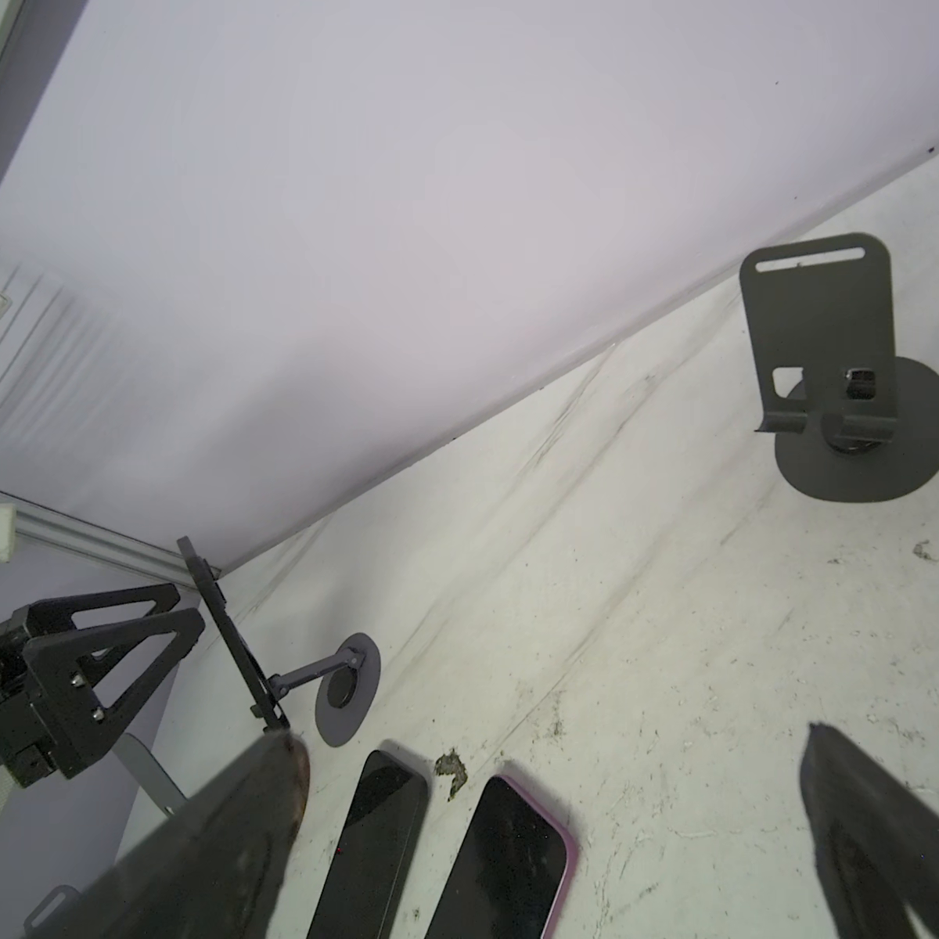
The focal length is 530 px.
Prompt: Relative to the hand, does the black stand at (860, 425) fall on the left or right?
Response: Right.

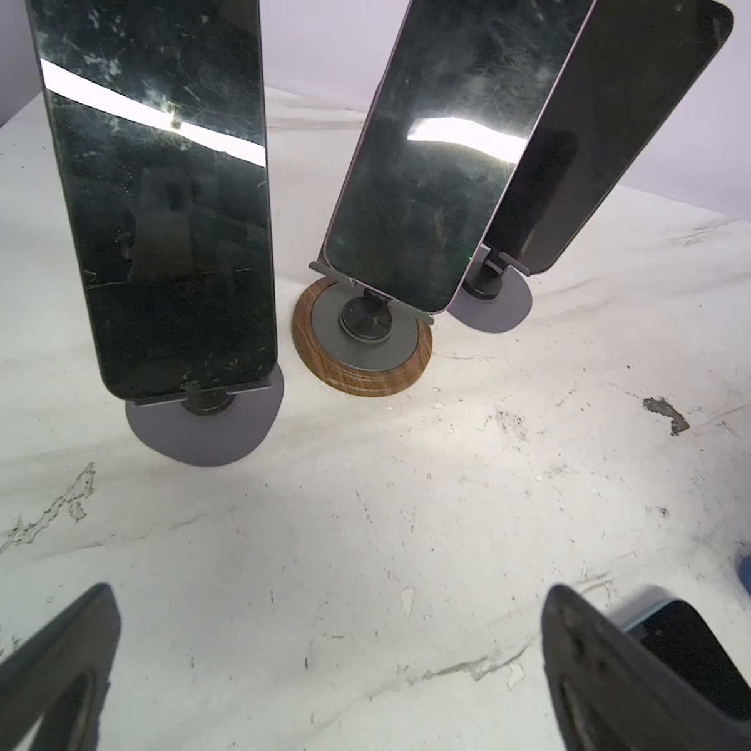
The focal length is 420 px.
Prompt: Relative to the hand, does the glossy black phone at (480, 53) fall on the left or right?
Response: Right.

